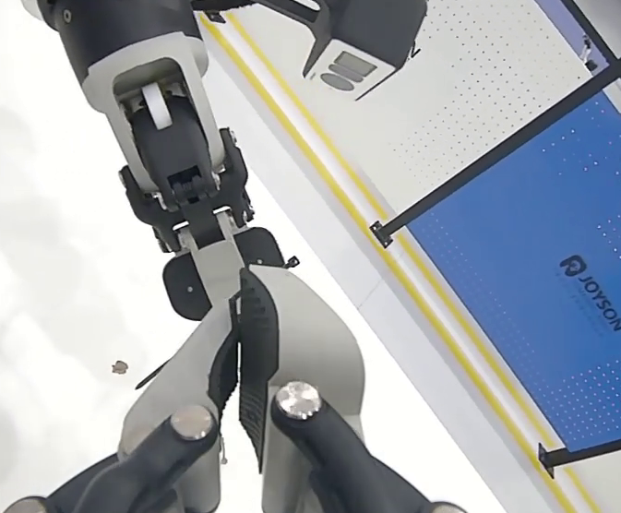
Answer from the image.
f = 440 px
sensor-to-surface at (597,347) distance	2.1 metres
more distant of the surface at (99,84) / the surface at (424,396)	the surface at (424,396)
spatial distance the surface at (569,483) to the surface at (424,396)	1.2 metres
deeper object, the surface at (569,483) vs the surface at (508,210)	the surface at (569,483)
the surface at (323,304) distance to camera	0.1 metres
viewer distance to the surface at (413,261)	2.2 metres
